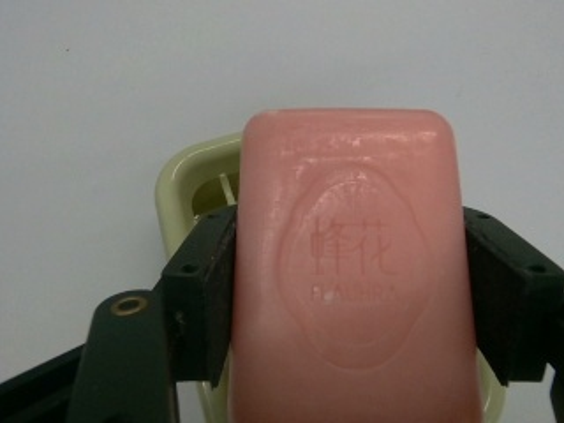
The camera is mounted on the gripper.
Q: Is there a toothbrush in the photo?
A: No, there is no toothbrush in view.
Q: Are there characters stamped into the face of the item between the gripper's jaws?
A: Yes, inside an oval outline
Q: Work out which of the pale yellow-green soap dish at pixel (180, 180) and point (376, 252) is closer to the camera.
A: Point (376, 252)
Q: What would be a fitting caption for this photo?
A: Gripper holding a pink soap bar over a soap dish
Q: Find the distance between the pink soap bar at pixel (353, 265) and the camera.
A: ~7.5 cm
